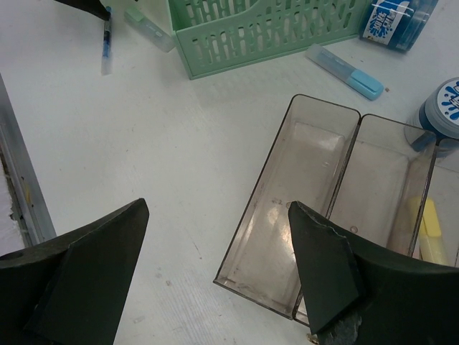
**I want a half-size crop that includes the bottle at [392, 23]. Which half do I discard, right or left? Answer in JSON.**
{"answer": "left"}

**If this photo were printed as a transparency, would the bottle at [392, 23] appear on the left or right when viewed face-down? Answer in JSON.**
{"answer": "left"}

